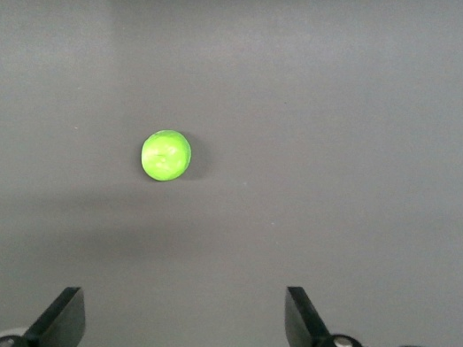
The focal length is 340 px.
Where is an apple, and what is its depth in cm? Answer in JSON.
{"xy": [165, 155], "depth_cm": 49.5}
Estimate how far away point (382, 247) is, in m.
0.603
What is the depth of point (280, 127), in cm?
55.3
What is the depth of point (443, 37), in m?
0.517
